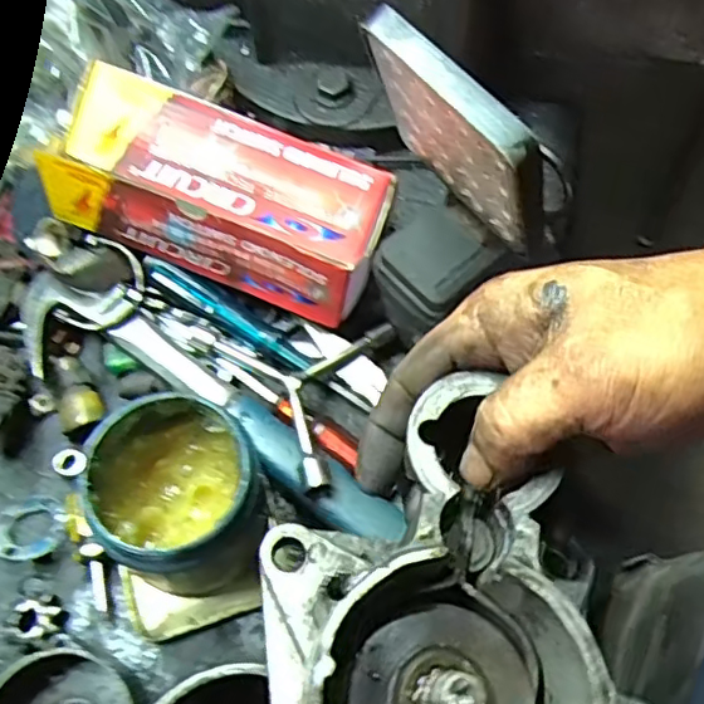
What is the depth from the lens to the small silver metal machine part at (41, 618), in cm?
41.9
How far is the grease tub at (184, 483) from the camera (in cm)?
41.2
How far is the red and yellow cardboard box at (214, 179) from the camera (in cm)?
46.7
